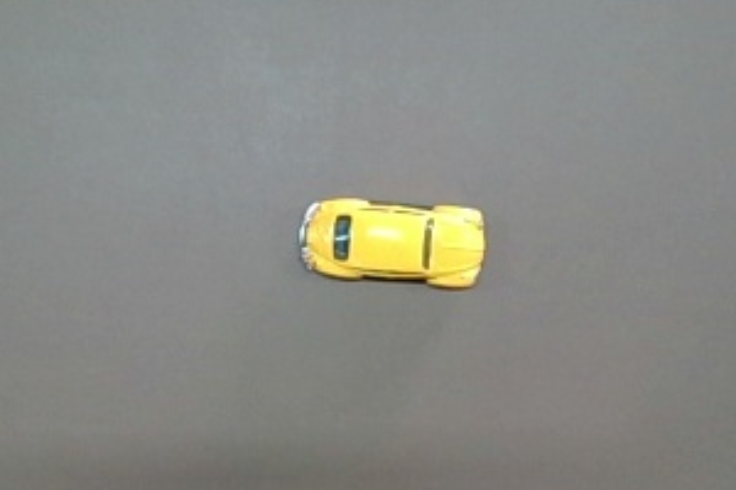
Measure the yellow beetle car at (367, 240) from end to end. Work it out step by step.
Actual size ~ 10.9 cm
Edge pixels: (299, 235), (483, 249)
Size in the image = sqrt((483 - 299)**2 + (249 - 235)**2) = 185 px
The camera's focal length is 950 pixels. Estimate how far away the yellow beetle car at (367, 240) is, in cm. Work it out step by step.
Depth = focal length * actual size / size in the image = 950 * 10.9 / 185 = 56.0 cm
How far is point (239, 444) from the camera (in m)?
0.595
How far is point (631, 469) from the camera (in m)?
0.607
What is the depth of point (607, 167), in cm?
57.9
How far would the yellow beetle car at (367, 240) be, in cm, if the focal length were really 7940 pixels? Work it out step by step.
Depth = focal length * actual size / size in the image = 7940 * 10.9 / 185 = 467.8 cm
